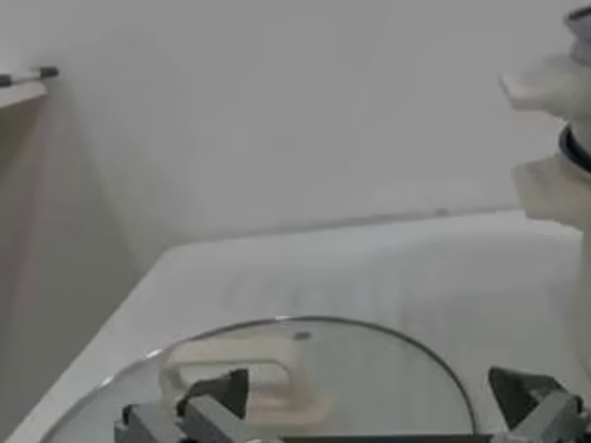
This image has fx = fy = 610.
Prompt: Quick check: how far is the white handle at x=560, y=199 from the lid at x=344, y=377 in m?
Response: ~0.191 m

Prompt: Quick check: width of the white handle at x=560, y=199 in m?
Response: ~0.033 m

Prompt: How far off is the lid at x=344, y=377 from whoever took this picture in m?
Response: ~0.420 m

